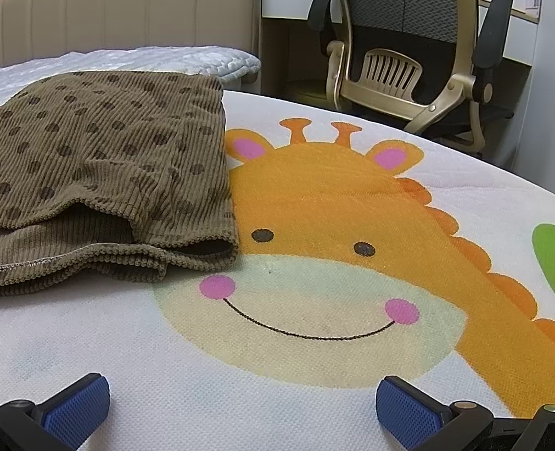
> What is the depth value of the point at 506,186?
0.347 m
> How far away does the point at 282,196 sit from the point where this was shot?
0.292 m
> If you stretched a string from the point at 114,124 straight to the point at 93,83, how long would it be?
0.070 m
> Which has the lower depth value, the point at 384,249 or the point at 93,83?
The point at 384,249
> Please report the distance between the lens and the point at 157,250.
0.199 m
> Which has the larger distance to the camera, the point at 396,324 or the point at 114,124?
The point at 114,124
